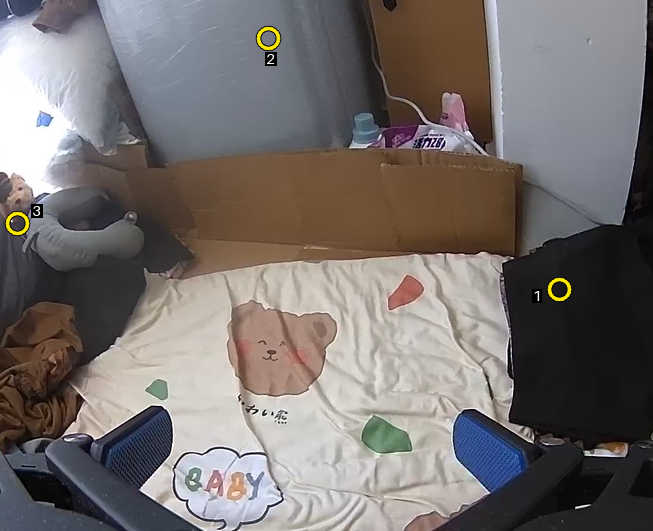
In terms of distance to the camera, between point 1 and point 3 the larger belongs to point 3.
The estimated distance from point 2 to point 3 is 71.3 centimetres.
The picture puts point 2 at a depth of 74.6 centimetres.
